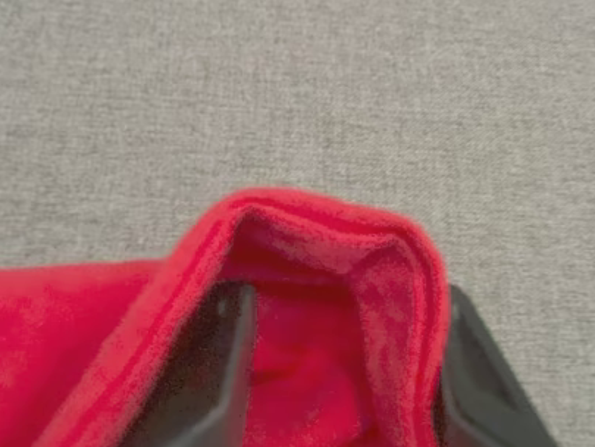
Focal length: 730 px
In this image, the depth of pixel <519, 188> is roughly 20.4cm.
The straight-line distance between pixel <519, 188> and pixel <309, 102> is 6.6cm.
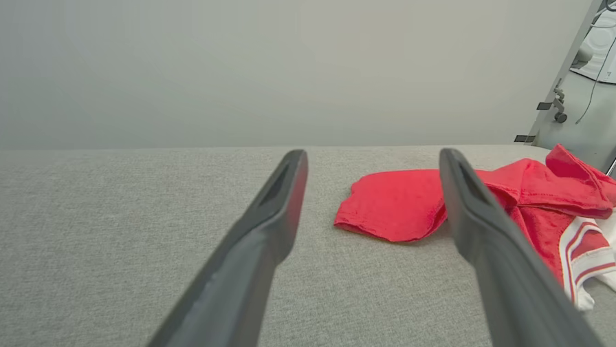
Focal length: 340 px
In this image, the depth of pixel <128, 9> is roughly 51.3cm.
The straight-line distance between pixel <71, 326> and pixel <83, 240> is 7.3cm.
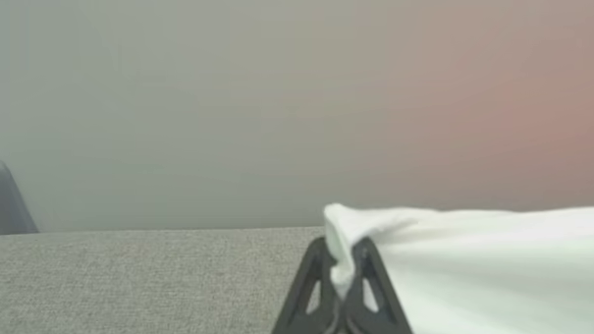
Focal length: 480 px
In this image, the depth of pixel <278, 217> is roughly 53.6cm.
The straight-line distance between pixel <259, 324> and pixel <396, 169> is 31.3cm.
